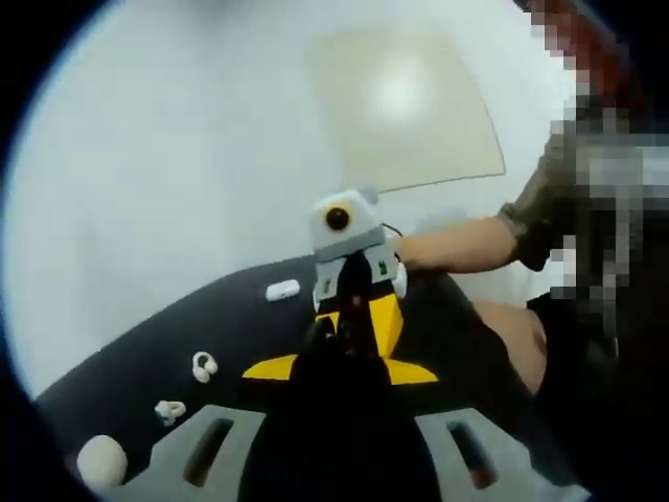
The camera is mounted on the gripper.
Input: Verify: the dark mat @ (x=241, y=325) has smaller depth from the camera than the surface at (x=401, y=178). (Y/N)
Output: Y.
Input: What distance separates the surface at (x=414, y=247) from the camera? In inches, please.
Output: Estimated at 11.9in.
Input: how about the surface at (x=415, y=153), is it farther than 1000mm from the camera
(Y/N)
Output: N.
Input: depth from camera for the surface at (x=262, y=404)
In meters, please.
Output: Its depth is about 0.064m.
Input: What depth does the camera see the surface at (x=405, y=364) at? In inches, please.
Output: The camera is 3.8in from the surface at (x=405, y=364).
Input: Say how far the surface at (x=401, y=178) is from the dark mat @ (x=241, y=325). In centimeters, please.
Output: Roughly 59.6cm.
